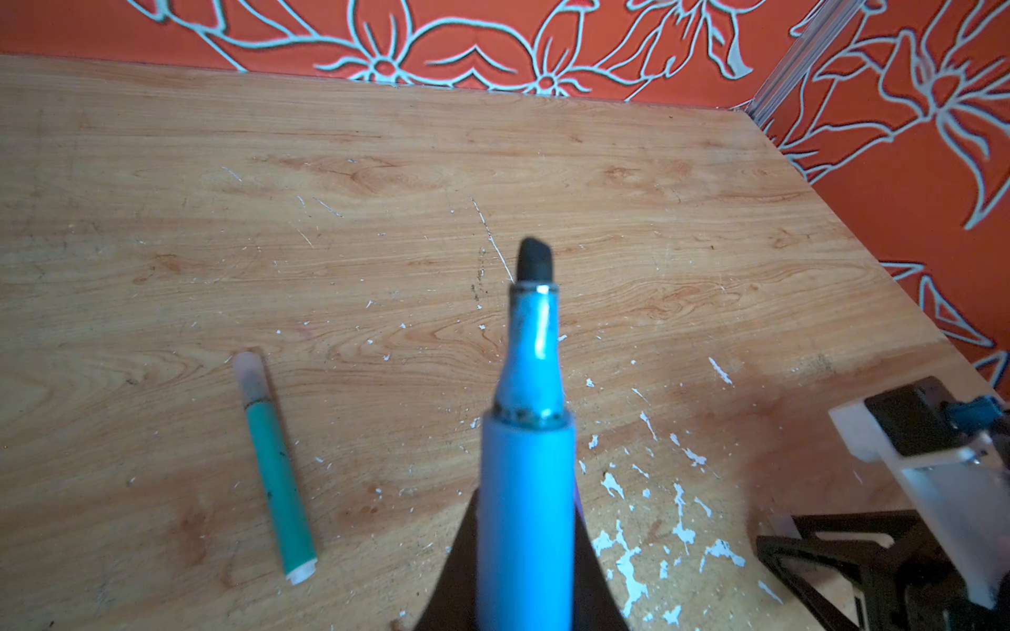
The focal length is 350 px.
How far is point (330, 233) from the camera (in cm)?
31.2
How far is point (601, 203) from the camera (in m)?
0.42
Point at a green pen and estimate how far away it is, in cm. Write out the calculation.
Location: (289, 518)
Opposite edges: (247, 352), (304, 579)
Span in pixels = √((304 - 247)² + (579 - 352)²) = 234 px
True span ≈ 13.6 cm
Distance = focal length × true span / span in pixels = 350 × 13.6 / 234 = 20.3 cm
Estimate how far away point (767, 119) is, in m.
0.70
